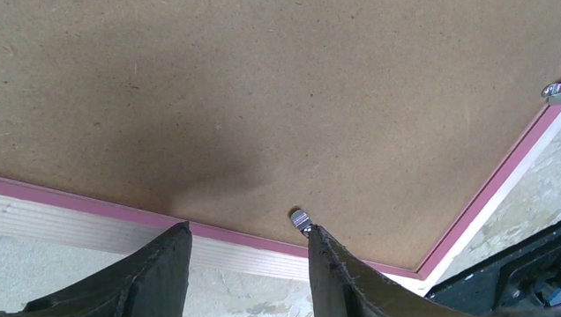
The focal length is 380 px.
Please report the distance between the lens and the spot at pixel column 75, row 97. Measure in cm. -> 11.5
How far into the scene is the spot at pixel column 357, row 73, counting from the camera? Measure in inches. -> 6.3
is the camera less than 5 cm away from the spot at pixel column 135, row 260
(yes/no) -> No
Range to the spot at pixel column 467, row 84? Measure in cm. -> 19.5
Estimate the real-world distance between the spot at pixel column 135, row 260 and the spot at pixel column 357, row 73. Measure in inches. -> 4.4
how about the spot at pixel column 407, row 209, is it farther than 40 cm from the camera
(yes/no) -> No
